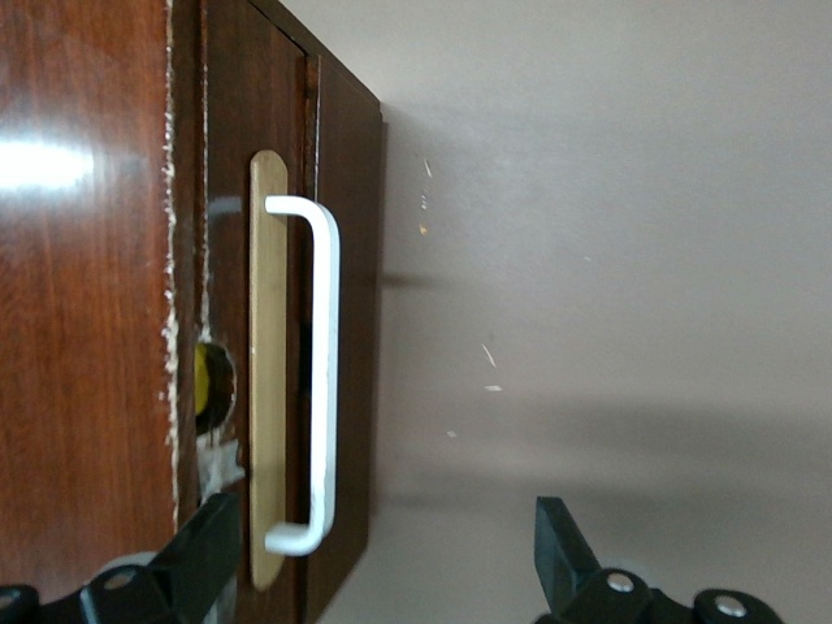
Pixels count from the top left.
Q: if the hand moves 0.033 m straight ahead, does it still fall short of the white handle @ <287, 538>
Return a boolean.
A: true
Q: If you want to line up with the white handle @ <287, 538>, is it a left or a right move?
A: left
